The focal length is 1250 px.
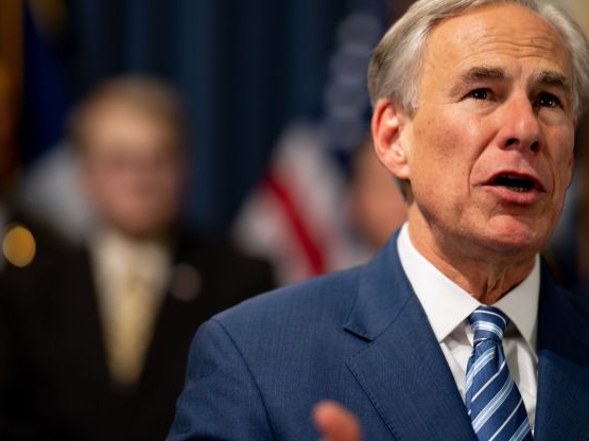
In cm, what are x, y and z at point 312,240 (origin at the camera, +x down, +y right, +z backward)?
(9, 8, -554)

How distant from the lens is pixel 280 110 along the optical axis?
566 cm

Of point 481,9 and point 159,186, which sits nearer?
point 481,9

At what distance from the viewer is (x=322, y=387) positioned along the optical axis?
2.26m

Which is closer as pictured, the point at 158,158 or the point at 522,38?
the point at 522,38

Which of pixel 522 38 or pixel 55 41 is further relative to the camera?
pixel 55 41

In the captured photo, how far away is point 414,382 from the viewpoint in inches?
88.7

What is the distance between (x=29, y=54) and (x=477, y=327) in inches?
139

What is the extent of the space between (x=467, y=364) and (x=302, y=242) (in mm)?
3228

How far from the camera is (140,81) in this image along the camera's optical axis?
470cm

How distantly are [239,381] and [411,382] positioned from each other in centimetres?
31

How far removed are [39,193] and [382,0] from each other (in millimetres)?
1719

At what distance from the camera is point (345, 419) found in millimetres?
1810

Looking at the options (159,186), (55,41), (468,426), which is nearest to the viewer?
(468,426)

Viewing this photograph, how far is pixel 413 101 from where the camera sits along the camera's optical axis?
2.48 metres

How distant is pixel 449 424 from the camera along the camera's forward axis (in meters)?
2.20

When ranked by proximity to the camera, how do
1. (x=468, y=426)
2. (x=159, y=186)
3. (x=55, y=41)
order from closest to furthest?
1. (x=468, y=426)
2. (x=159, y=186)
3. (x=55, y=41)

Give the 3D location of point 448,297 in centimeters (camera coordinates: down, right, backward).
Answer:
(15, 30, -240)

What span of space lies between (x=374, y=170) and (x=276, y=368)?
2.49 meters

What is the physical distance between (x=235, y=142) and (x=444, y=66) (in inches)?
129

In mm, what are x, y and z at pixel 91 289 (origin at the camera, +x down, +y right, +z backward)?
(229, -668, -4138)

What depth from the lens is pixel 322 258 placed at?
5464 mm

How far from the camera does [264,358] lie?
229cm
